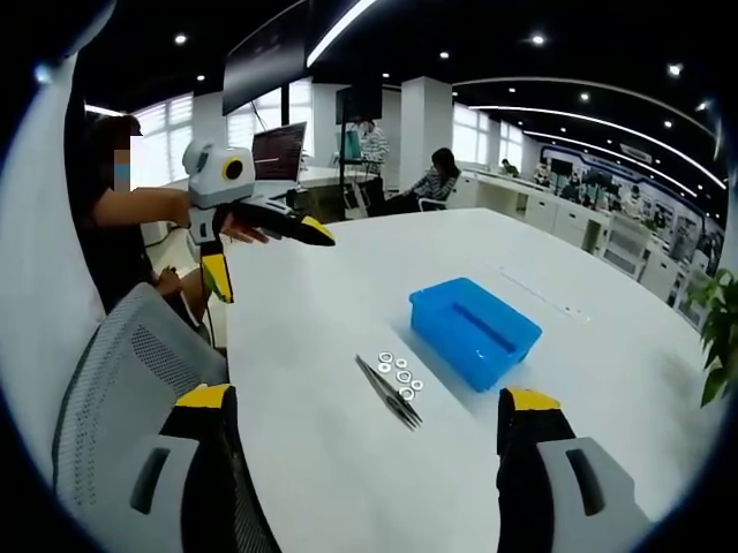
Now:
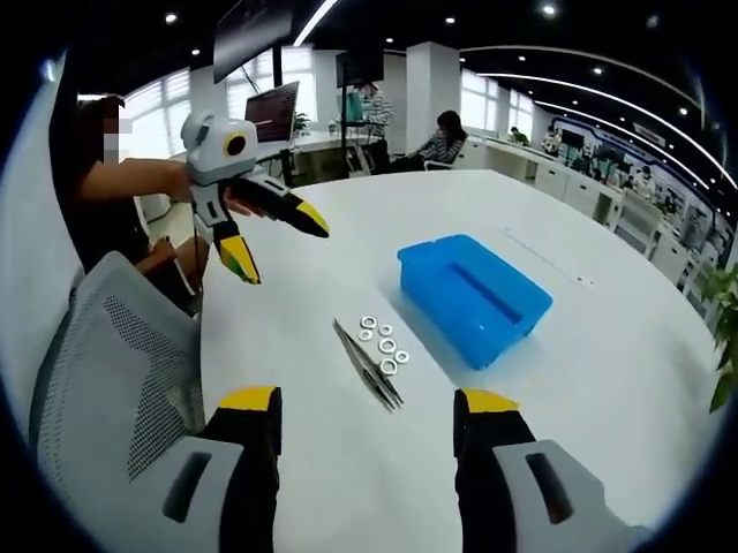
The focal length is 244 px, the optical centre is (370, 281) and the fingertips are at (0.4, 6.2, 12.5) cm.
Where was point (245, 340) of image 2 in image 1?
[271, 373]
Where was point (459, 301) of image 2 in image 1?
[461, 336]
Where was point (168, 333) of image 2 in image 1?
[196, 364]
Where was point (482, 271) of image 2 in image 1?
[480, 309]
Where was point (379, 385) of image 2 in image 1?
[401, 408]
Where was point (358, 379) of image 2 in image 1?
[381, 405]
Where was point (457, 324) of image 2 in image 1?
[460, 355]
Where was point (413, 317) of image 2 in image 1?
[423, 351]
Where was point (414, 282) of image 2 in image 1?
[423, 321]
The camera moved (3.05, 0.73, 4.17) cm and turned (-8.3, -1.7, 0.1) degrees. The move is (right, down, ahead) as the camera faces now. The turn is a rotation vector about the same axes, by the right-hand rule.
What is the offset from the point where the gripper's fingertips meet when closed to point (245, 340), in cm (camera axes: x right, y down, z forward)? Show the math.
In image 1: (271, 373)
Lens distortion: too large to triangulate
Estimated depth ≈ 24.6 cm
Right of the camera ≈ -14.3 cm
Down from the camera ≈ 6.8 cm
From the fingertips = (right, down, depth) - fingertips = (-14.3, 6.8, 24.6) - (0.4, 6.2, 12.5) = (-14.7, 0.6, 12.1) cm
Between the fingers? no
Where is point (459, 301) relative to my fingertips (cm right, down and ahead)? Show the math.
In image 1: (461, 336)
Lens distortion: small
With the camera's turn undone = (461, 336) rotated by (8.3, 1.7, -0.1) degrees = (467, 300)
Parallax in x = 467 - 459 = 8 px, too small to triangulate
Estimated depth ≈ 29.4 cm
Right of the camera ≈ 11.3 cm
Down from the camera ≈ 2.6 cm
From the fingertips = (right, down, depth) - fingertips = (11.3, 2.6, 29.4) - (0.4, 6.2, 12.5) = (10.9, -3.6, 16.9) cm
Between the fingers? no
